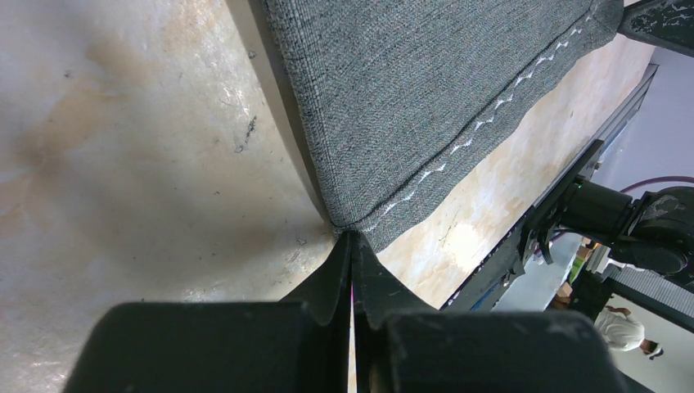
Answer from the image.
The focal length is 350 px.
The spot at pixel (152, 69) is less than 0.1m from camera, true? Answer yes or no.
yes
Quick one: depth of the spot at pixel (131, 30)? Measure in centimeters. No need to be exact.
7cm
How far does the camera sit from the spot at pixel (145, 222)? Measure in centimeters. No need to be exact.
9cm
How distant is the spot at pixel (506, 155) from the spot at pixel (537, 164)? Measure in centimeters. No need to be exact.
9cm
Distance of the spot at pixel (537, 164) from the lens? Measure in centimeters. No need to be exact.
32cm
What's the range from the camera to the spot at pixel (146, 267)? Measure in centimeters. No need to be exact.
10cm
